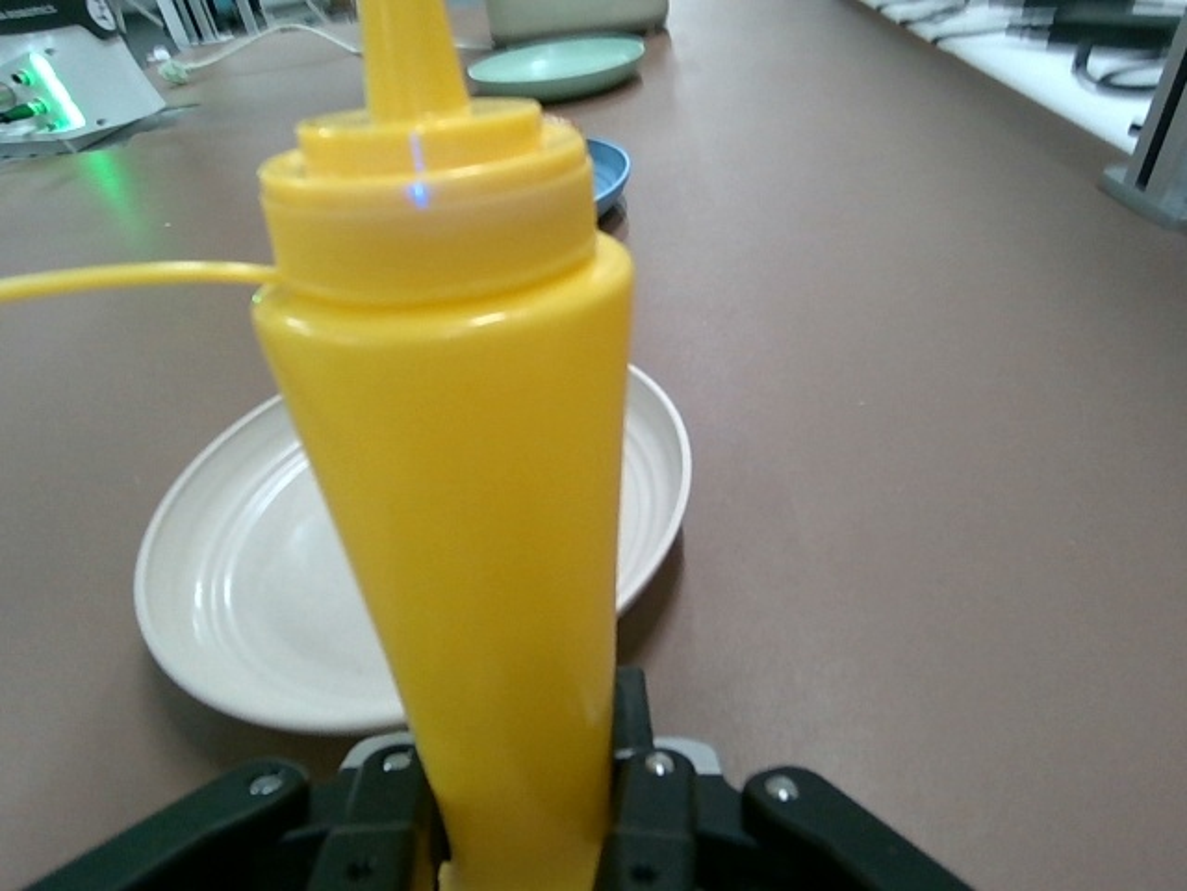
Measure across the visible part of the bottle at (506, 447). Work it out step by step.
True size ≈ 4.0 cm
Edge pixels: (301, 439), (620, 452)
Size in pixels = √((620 - 301)² + (452 - 439)²) = 319 px
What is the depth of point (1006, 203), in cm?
44.7
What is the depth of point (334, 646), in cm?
22.9
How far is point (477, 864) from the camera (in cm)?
12.1
